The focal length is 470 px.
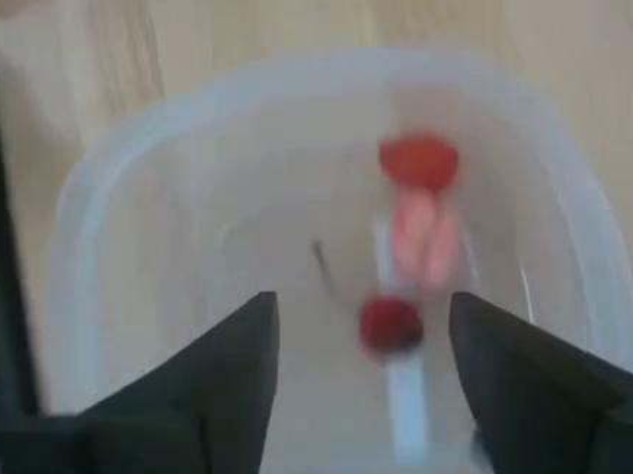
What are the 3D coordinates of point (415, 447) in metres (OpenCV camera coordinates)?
(0.037, 0.078, 0.173)

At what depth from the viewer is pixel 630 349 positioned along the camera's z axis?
154mm

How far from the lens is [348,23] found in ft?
0.600

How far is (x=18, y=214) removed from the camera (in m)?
0.227

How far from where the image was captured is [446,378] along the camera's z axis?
16.9cm

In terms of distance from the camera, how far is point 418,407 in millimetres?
172

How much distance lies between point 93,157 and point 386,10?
14.2 centimetres

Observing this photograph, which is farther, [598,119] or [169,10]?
[169,10]

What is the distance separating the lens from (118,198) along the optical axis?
0.692 ft

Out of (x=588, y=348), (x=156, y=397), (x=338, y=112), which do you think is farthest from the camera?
(x=338, y=112)

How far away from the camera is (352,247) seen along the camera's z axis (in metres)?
0.180

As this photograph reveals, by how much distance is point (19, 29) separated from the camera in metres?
0.230

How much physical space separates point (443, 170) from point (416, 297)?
48 millimetres

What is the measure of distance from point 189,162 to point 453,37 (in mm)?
115

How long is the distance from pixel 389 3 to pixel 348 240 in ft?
0.301

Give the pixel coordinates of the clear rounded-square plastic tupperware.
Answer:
(127, 181)

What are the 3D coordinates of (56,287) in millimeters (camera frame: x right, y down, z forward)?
(-120, 23, 220)

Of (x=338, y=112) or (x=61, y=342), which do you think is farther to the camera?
(x=61, y=342)
